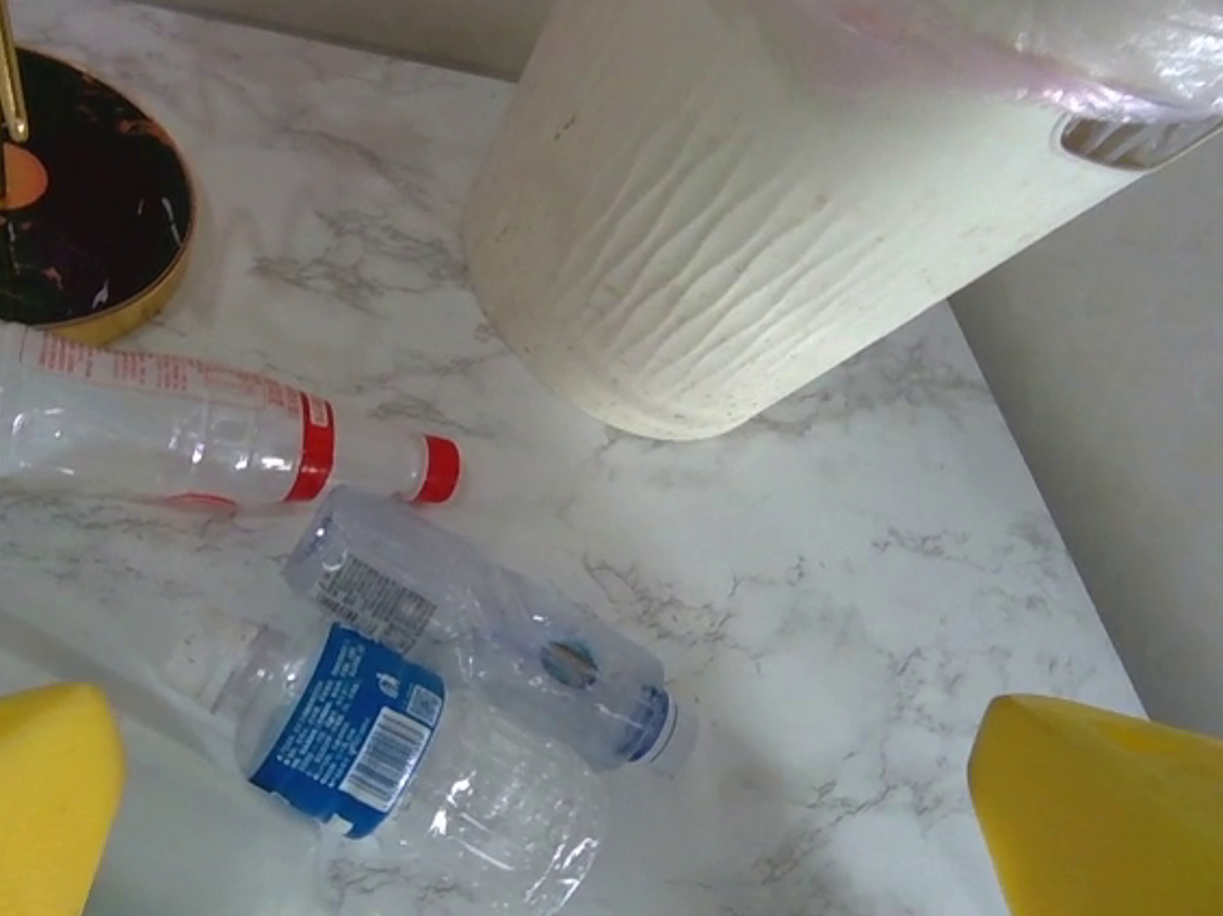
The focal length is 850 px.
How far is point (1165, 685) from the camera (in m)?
0.61
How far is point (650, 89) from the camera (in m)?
0.32
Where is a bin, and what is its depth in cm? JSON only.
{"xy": [799, 193], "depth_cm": 30.9}
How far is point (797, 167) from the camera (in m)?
0.30
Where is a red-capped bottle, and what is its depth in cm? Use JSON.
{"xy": [172, 421], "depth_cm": 30.1}
